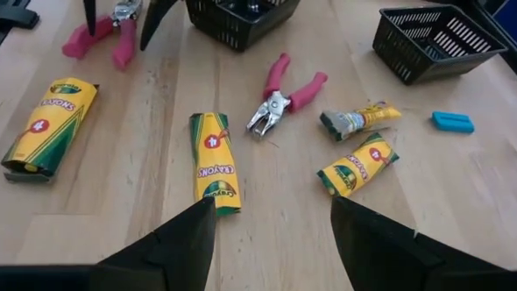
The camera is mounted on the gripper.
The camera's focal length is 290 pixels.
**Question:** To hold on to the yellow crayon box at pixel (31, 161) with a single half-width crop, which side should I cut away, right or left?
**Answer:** Right

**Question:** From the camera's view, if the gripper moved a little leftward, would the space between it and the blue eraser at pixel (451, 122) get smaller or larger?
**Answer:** Larger

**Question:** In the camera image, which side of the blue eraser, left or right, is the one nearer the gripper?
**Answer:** Left

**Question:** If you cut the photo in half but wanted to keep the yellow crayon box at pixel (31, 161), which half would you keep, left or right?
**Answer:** Left

